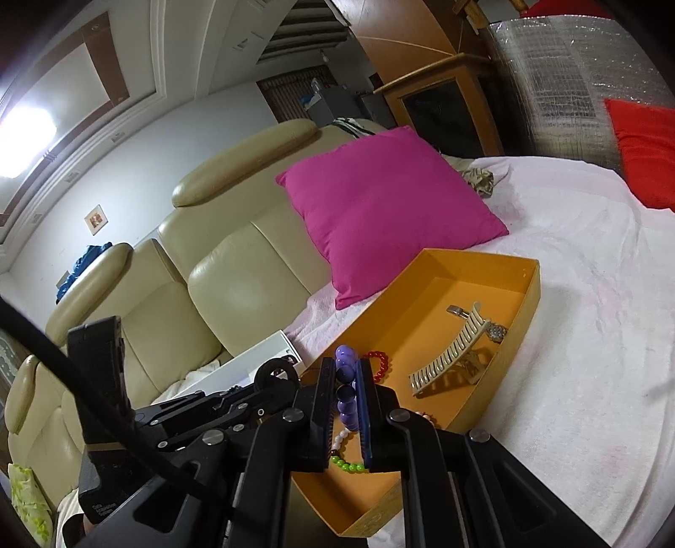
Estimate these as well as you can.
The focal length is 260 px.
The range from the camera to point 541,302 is 275 millimeters.
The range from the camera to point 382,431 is 72 millimeters.
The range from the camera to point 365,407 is 81 millimeters.
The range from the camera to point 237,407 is 162 millimeters.
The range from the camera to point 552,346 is 224 millimeters.
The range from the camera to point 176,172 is 2968 millimeters.
